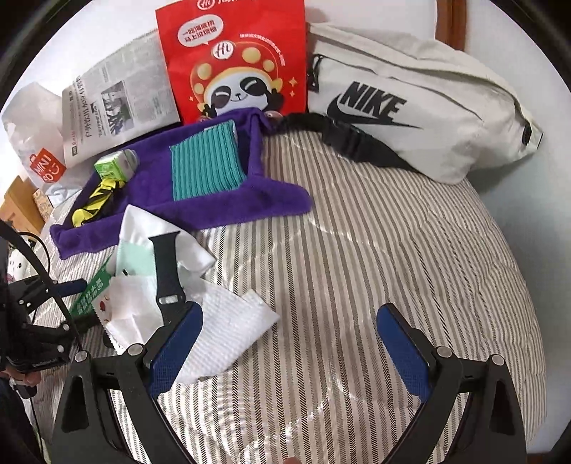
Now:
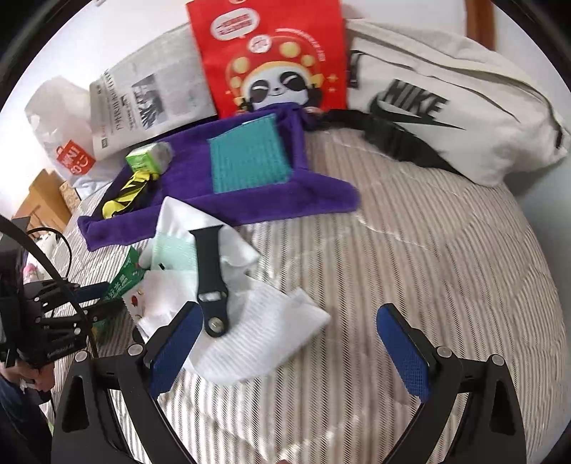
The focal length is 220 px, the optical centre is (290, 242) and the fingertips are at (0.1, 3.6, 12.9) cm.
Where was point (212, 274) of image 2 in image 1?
[170, 278]
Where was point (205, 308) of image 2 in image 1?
[164, 310]
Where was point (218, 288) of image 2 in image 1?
[176, 292]
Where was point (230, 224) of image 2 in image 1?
[187, 230]
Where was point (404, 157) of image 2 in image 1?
[361, 158]
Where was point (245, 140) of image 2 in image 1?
[205, 146]
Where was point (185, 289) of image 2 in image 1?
[147, 293]
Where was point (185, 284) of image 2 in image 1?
[146, 288]
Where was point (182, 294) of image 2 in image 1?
[144, 299]
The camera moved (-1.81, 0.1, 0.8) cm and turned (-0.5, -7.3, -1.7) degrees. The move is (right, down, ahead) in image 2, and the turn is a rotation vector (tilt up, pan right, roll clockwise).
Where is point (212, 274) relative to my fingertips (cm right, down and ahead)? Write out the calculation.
Match in image 1: (170, 278)
Lens distortion: too large to triangulate
Depth by eye: about 16.6 cm
Right of the camera: about -6.2 cm
Down from the camera: about 2.6 cm
Offset = (right, down, depth) - fingertips = (-6.2, 2.6, 16.6) - (0.1, 3.6, 12.9) = (-6.3, -1.0, 3.7) cm
Between the fingers? no
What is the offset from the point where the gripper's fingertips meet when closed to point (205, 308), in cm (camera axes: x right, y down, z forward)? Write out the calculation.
Match in image 1: (164, 310)
Lens distortion: too large to triangulate
Depth by eye: about 15.4 cm
Right of the camera: about -6.5 cm
Down from the camera: about 5.1 cm
Offset = (right, down, depth) - fingertips = (-6.5, 5.1, 15.4) - (0.1, 3.6, 12.9) = (-6.6, 1.5, 2.5) cm
Between the fingers? no
